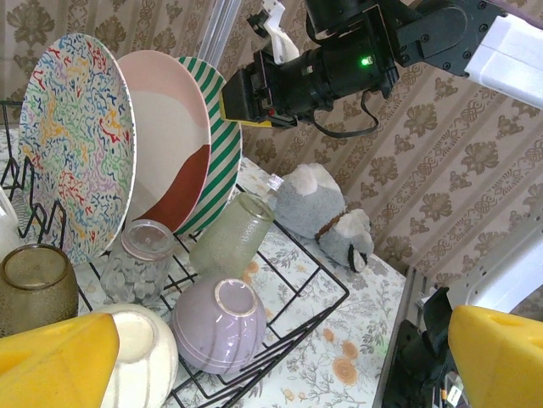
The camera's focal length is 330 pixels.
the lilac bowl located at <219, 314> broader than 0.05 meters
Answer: yes
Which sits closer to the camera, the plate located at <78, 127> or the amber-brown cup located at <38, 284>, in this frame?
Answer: the amber-brown cup
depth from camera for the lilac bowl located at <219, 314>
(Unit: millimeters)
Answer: about 348 millimeters
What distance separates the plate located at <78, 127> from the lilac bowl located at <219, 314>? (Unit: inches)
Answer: about 10.1 inches
